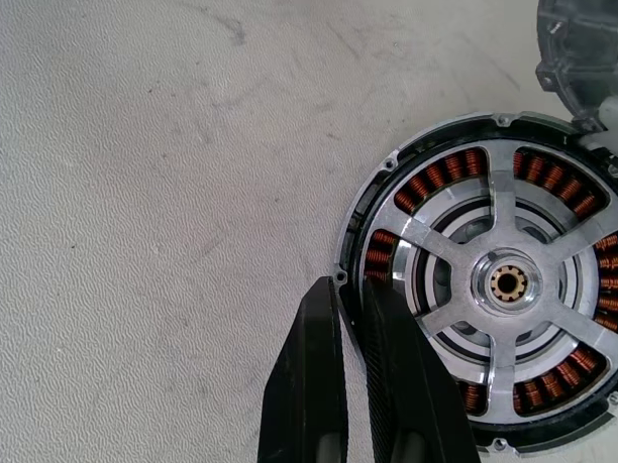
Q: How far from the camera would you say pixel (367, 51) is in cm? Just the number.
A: 13.8
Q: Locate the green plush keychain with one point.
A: no green plush keychain in this image
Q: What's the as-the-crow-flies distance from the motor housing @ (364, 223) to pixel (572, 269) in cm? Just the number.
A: 5.3
